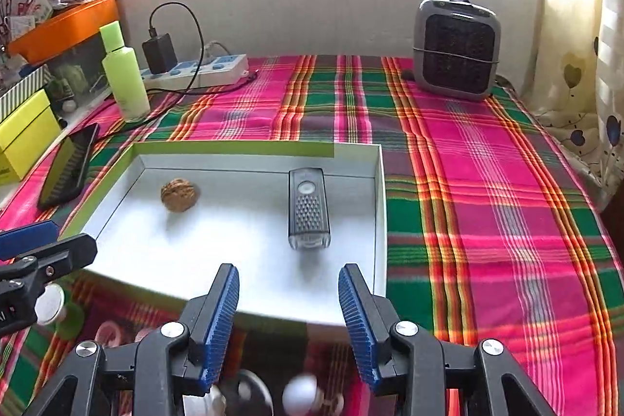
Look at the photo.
Operator: narrower than 5 centimeters, the remote @ 308,212? Yes or no?
Robot: Yes
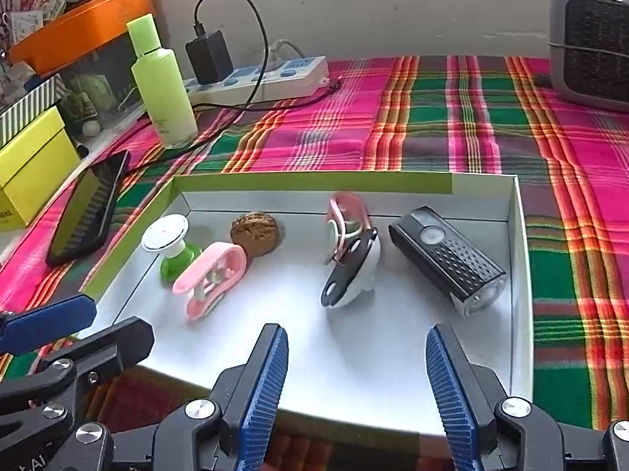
Operator: narrower than 6 centimeters, the walnut @ 256,232? Yes or no?
Robot: Yes
